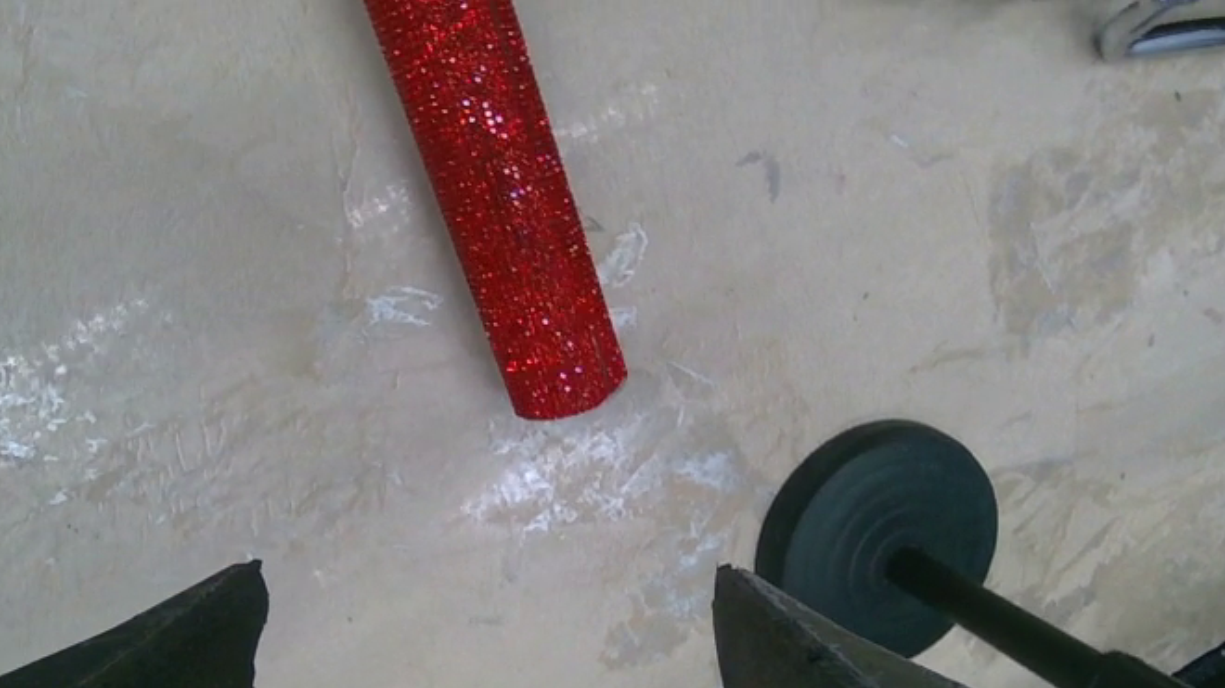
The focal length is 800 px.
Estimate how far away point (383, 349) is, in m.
0.262
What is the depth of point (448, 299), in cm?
26.3
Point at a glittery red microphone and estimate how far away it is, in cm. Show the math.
Position in the image: (451, 41)
Edge pixels: (441, 214), (563, 170)
Size in the image = sqrt((563 - 441)^2 + (214 - 170)^2) = 130 px
Actual size: about 3.7 cm
Distance = focal length * actual size / size in the image = 800 * 3.7 / 130 = 22.8 cm
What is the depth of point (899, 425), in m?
0.320
